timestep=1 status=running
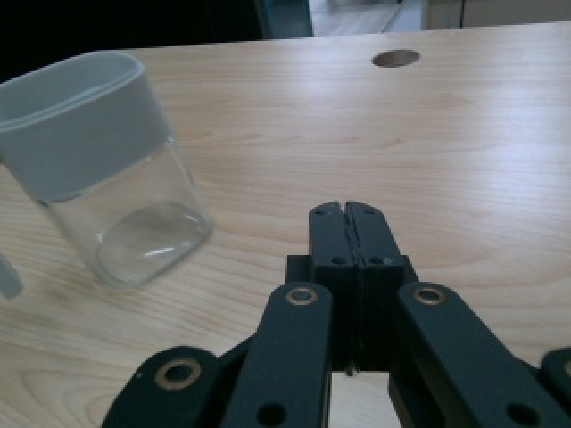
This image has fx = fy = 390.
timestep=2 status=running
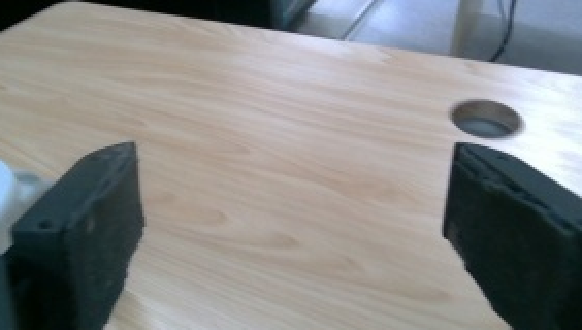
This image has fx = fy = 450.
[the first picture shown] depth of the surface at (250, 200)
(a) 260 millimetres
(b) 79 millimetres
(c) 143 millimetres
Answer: (a) 260 millimetres
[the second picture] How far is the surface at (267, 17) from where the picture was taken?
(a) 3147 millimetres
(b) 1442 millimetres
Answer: (b) 1442 millimetres
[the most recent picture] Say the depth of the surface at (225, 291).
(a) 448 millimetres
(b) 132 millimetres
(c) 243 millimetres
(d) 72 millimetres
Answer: (c) 243 millimetres
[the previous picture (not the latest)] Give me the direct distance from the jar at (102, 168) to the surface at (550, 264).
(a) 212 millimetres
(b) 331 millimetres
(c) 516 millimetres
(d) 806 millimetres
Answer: (a) 212 millimetres
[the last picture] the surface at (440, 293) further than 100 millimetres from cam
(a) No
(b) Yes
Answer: (b) Yes
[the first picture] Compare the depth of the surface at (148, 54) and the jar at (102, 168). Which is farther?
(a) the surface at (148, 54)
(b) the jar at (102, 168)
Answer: (a) the surface at (148, 54)
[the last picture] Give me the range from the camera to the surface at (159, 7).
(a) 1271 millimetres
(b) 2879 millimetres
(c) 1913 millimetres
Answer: (a) 1271 millimetres
